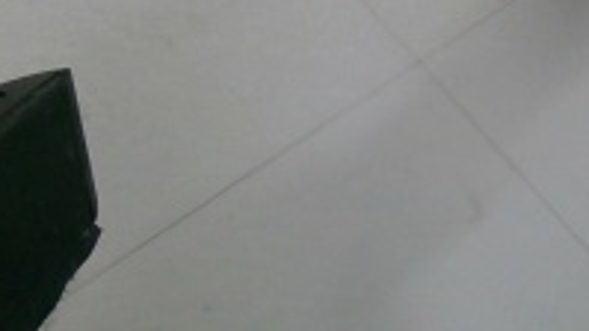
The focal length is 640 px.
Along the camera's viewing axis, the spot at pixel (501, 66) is 203 mm out.
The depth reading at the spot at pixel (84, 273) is 171 mm.
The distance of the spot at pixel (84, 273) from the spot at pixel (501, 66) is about 138 mm.
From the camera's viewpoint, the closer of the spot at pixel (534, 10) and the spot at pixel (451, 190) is the spot at pixel (451, 190).
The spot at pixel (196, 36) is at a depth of 202 mm.
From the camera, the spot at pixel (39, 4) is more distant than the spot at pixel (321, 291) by 33 mm.
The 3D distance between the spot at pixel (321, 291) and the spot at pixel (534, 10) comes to 122 mm.
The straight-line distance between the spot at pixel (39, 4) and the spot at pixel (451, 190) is 136 mm.
